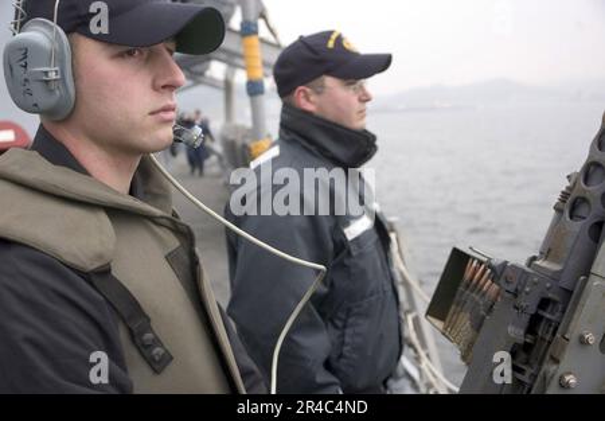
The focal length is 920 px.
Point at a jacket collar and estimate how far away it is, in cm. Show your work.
Pixel: (328, 137)
Edge pixels: (281, 119), (373, 155)
Apparent size = sqrt((373 - 281)^2 + (155 - 119)^2) = 99 px
Actual size ≈ 22.4 cm
Depth = focal length * actual size / apparent size = 920 * 22.4 / 99 = 208.2 cm
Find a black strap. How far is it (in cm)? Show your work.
Pixel: (132, 319)
Edge pixels: (100, 271), (166, 366)
Apparent size = sqrt((166 - 100)^2 + (366 - 271)^2) = 116 px
Actual size ≈ 16.9 cm
Depth = focal length * actual size / apparent size = 920 * 16.9 / 116 = 134.0 cm
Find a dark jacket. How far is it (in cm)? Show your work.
Pixel: (328, 240)
Edge pixels: (293, 108), (328, 390)
Apparent size = sqrt((328 - 293)^2 + (390 - 108)^2) = 284 px
Actual size ≈ 61.4 cm
Depth = focal length * actual size / apparent size = 920 * 61.4 / 284 = 198.9 cm
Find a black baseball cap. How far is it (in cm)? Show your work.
Pixel: (324, 61)
Edge pixels: (273, 66), (390, 55)
Apparent size = sqrt((390 - 273)^2 + (66 - 55)^2) = 118 px
Actual size ≈ 27.4 cm
Depth = focal length * actual size / apparent size = 920 * 27.4 / 118 = 213.6 cm
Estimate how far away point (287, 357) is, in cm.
192.4
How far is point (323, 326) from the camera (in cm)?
195.8
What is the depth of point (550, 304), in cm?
151.5
